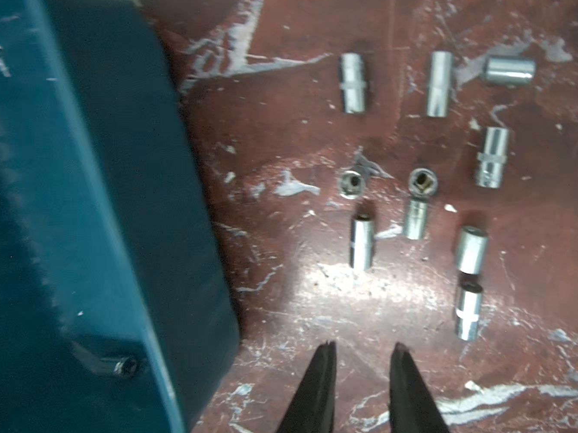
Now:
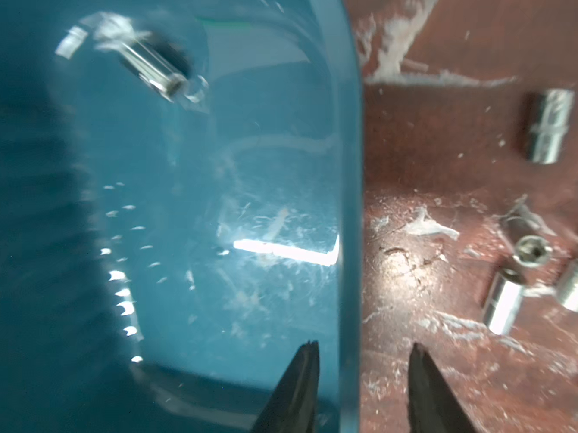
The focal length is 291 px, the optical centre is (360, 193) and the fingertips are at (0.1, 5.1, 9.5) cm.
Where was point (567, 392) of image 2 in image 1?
[446, 328]
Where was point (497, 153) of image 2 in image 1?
[331, 114]
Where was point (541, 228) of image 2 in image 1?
[380, 173]
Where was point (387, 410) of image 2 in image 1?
[301, 370]
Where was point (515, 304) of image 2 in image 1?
[366, 240]
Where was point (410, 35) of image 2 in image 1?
[248, 35]
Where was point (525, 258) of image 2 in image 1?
[349, 192]
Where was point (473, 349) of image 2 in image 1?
[356, 296]
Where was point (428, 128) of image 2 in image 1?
[275, 104]
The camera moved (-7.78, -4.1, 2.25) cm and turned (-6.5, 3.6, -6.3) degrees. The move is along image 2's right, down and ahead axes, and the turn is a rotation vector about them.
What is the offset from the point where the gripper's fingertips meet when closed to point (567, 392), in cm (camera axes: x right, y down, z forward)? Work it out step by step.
In image 1: (446, 328)
Lens distortion: small
With the camera's turn undone = (446, 328) rotated by (6.5, -3.6, 6.3) degrees = (411, 295)
Disparity in x = 411 - 567 = -156 px
Pixels from centre = 411 - 360 = 51 px
Depth = (focal length * move right - pixels from centre * move ahead) / disparity = (291 * (-7.78) - 51 * 2.25) / (-156) = (-2263.98 - 114.75) / (-156) = -2378.73 / (-156) = 15.2 cm
Right of the camera ~ 10.9 cm
Down from the camera ~ 9.7 cm
Offset = (right, down, depth) - fingertips = (10.9, 9.7, 15.2) - (0.1, 5.1, 9.5) = (10.8, 4.6, 5.7) cm
Is that point where the fingertips would close? no
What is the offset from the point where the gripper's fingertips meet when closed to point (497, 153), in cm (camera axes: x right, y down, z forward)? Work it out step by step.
In image 1: (331, 114)
Lens distortion: small
With the camera's turn undone = (331, 114) rotated by (6.5, -3.6, 6.3) degrees = (322, 73)
Disparity in x = 322 - 497 = -175 px
Pixels from centre = 322 - 360 = -38 px
Depth = (focal length * move right - pixels from centre * move ahead) / disparity = (291 * (-7.78) - (-38) * 2.25) / (-175) = (-2263.98 - (-85.5)) / (-175) = -2178.48 / (-175) = 12.4 cm
Right of the camera = (x - centre x) * depth / focal length = (497 - 360) * 12.4 / 291 = 5.8 cm
Down from the camera = (y - centre y) * depth / focal length = (153 - 193) * 12.4 / 291 = -1.7 cm
Offset = (right, down, depth) - fingertips = (5.8, -1.7, 12.4) - (0.1, 5.1, 9.5) = (5.7, -6.8, 2.9) cm
Is that point where the fingertips would close? no
